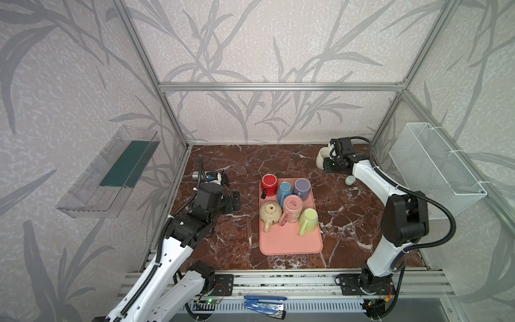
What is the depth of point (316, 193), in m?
1.013
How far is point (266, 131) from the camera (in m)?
1.217
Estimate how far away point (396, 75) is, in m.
0.947
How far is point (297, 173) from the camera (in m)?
1.103
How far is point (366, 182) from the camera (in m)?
0.617
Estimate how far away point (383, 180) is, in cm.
55.9
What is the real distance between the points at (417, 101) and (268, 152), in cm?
78.1
